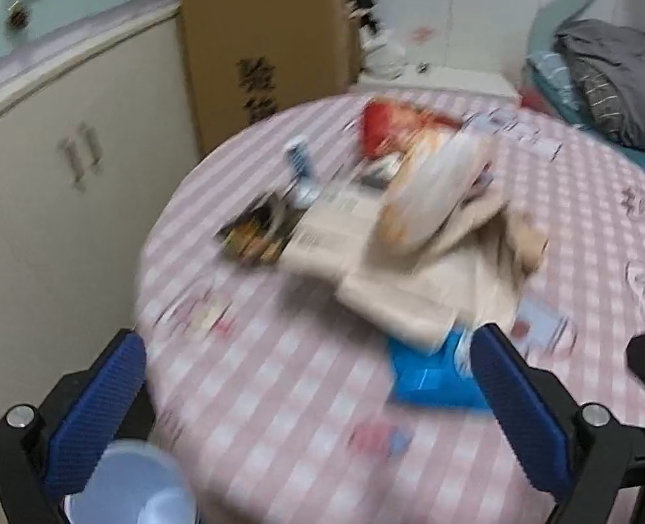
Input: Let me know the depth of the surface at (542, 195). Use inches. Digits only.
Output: 13.8
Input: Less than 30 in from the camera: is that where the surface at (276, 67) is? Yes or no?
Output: no
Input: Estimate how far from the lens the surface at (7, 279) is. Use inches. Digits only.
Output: 21.6
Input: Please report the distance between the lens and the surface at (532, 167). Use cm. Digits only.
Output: 38.5
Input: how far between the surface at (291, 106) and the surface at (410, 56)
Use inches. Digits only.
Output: 31.6
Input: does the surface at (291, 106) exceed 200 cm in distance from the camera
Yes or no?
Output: no
